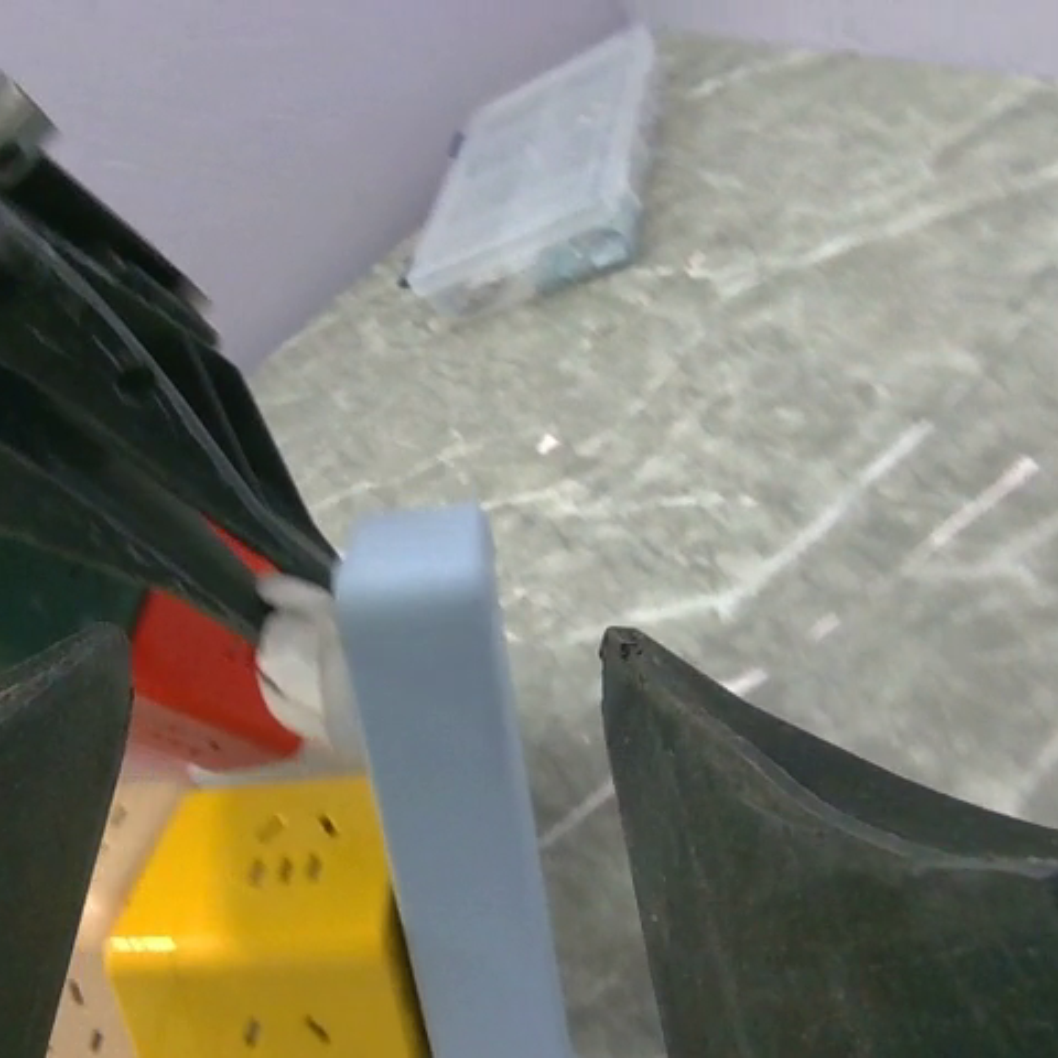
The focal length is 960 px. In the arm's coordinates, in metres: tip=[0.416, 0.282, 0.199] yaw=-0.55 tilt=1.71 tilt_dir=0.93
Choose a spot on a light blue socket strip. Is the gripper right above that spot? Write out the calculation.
Light blue socket strip: at (419, 600)
Spot straight below the gripper: (492, 770)
Error right in the image ≈ 0.005 m, ignoring height (the point only appears left of the landing spot because of the viewpoint)
Error up in the image ≈ 0.015 m
Image right, in the arm's axes = (cos(yaw), sin(yaw)) = (cos(-0.55), sin(-0.55)) = (0.853, -0.523)
Image up, in the arm's axes = (-sin(yaw), cos(yaw)) = (0.523, 0.853)
Move = error right * image right + error up * image up = 0.005 * (0.853, -0.523) + 0.015 * (0.523, 0.853) = (0.012, 0.010) m
Target = tip + move = (0.416, 0.282) + (0.012, 0.010) = (0.428, 0.292) m
Distance to move = sqrt(0.012^2 + 0.010^2) = 0.016 m
Lined up (within 0.02 m)? 0.016 < 0.02, so yes
